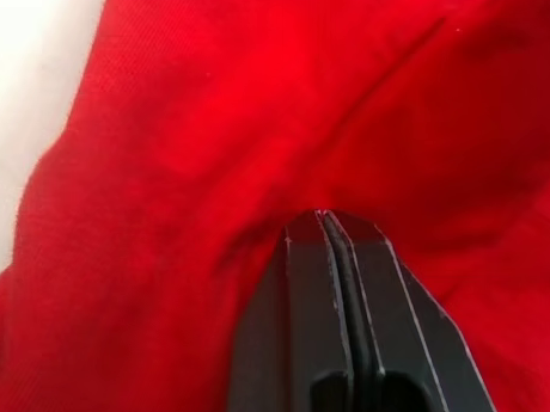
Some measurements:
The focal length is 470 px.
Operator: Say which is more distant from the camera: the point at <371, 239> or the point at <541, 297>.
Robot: the point at <541, 297>
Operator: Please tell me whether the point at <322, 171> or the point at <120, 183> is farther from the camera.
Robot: the point at <322, 171>
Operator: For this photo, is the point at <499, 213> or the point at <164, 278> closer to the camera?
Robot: the point at <164, 278>
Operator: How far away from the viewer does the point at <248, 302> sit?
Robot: 69 mm
